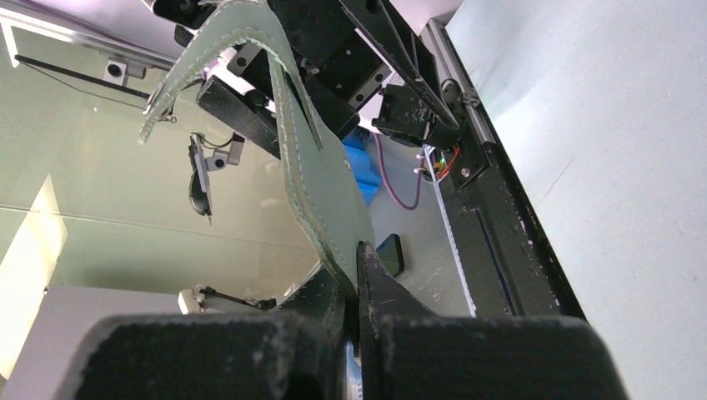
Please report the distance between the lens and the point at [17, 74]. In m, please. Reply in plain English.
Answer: The point at [17, 74] sits about 1.03 metres away.
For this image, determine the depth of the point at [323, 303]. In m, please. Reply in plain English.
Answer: Maybe 0.08 metres.
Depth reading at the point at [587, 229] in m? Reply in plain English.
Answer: 0.38 metres.
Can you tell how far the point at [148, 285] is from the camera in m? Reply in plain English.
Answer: Estimated at 2.01 metres.
